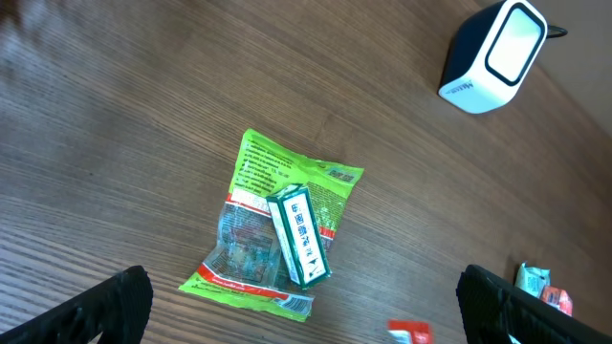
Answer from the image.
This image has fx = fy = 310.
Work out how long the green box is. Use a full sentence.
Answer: The length of the green box is about 0.097 m.
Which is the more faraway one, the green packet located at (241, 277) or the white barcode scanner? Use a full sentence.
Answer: Of the green packet located at (241, 277) and the white barcode scanner, the camera is farther from the white barcode scanner.
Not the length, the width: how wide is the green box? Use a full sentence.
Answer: To fit around the green box, the fingers should spread 0.037 m.
